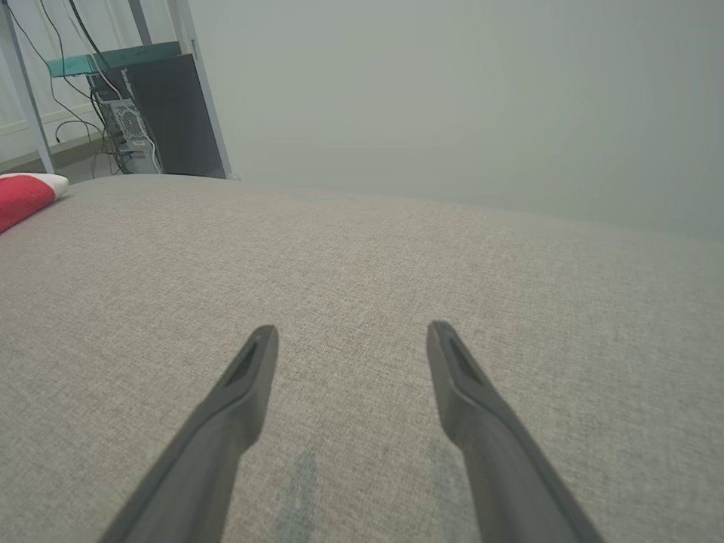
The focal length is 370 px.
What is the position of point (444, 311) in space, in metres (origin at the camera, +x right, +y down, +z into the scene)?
(0.042, 0.020, 0.193)

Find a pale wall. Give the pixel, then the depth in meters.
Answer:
(505, 99), 0.518 meters

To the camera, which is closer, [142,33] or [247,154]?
[247,154]

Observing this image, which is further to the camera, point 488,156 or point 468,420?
point 488,156

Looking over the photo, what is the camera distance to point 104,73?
1.044 m

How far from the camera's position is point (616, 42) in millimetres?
436

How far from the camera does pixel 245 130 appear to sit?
746mm

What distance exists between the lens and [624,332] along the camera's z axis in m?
0.176

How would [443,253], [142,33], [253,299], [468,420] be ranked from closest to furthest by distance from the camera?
[468,420] → [253,299] → [443,253] → [142,33]

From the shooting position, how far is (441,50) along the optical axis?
1.703 feet

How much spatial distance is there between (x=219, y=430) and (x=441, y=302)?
147 millimetres

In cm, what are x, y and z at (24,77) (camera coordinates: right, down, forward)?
(-106.2, -61.3, 108.0)

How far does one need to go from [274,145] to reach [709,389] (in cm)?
72.8

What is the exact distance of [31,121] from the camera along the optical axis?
1146mm

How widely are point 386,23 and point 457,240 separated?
0.431 meters

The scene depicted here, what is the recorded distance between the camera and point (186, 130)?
4.292 ft

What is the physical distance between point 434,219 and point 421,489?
22.0cm

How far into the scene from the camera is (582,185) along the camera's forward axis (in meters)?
0.533
